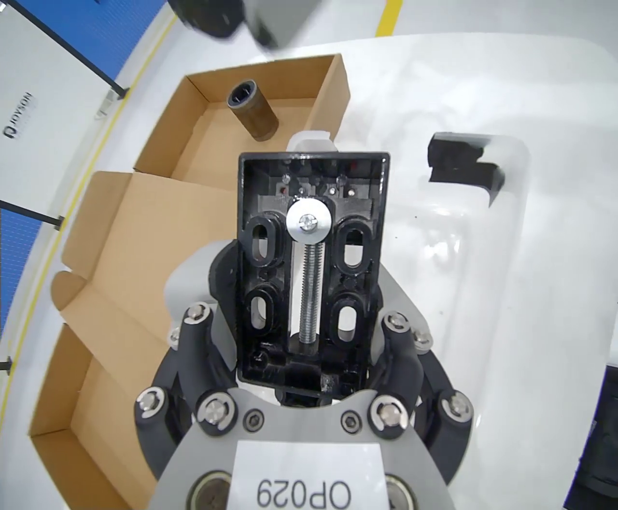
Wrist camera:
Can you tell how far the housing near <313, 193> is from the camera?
About 105 mm

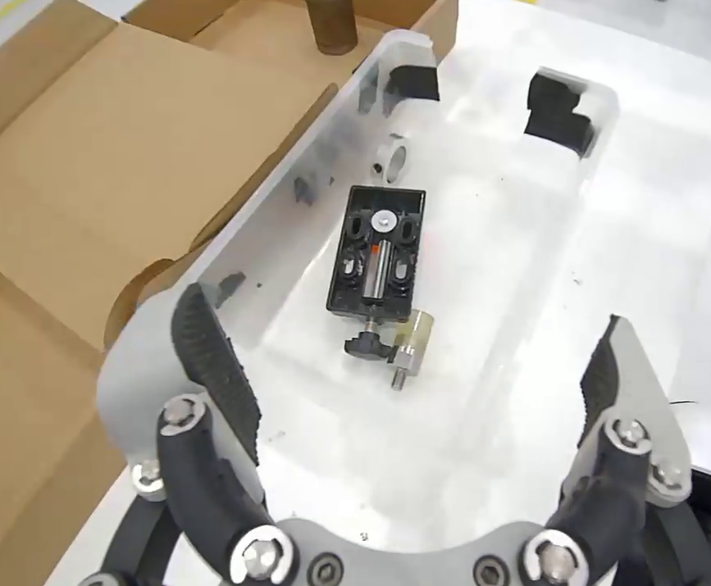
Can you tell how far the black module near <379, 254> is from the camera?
About 298 mm

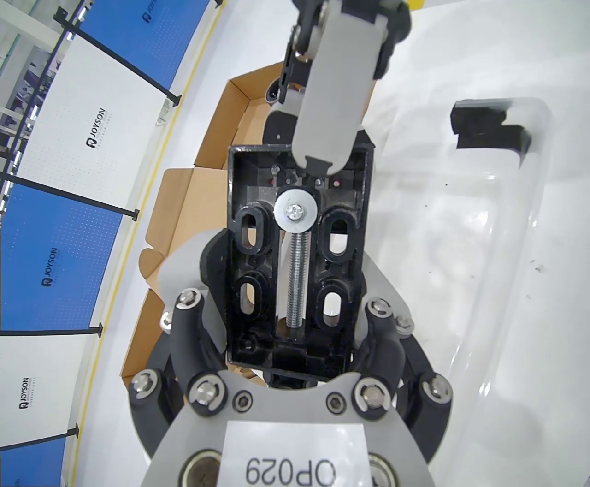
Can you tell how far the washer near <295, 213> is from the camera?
About 96 mm

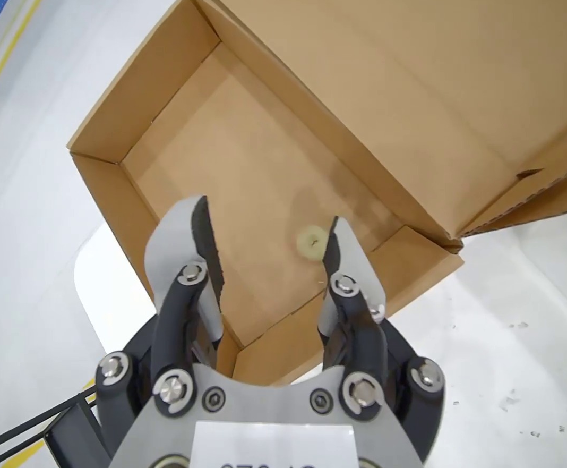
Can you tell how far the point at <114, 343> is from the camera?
About 312 mm

